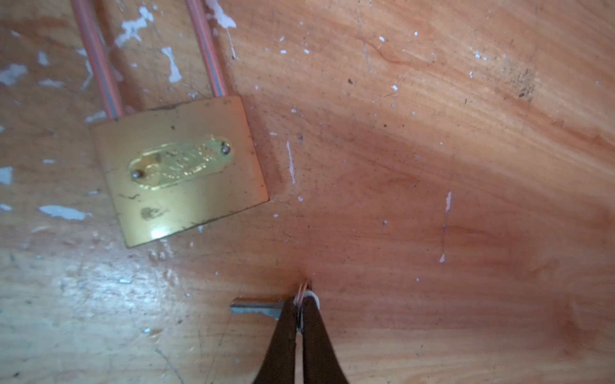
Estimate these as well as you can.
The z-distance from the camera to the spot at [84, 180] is 0.089 m.
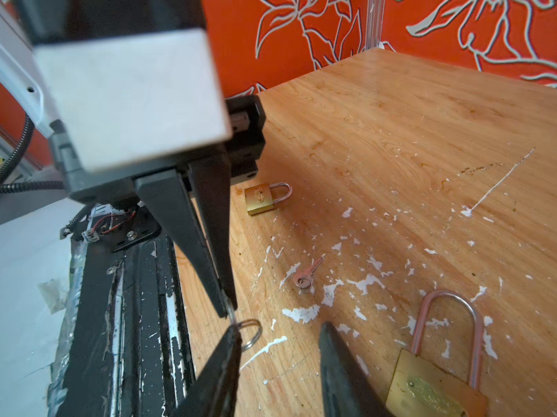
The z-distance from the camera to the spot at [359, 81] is 0.592 m.
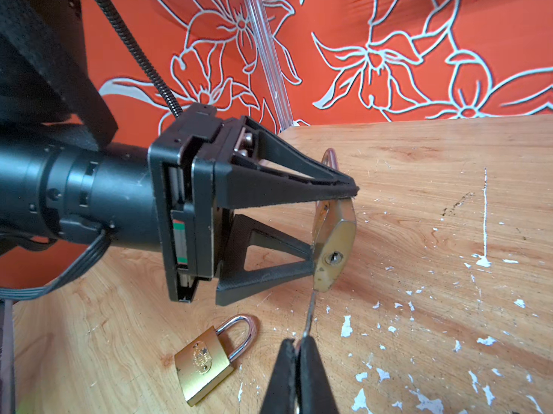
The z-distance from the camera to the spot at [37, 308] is 0.414 m.
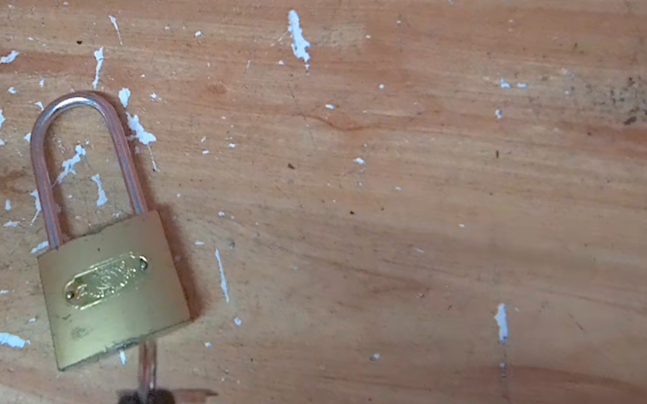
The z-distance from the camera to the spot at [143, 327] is 0.203 m.
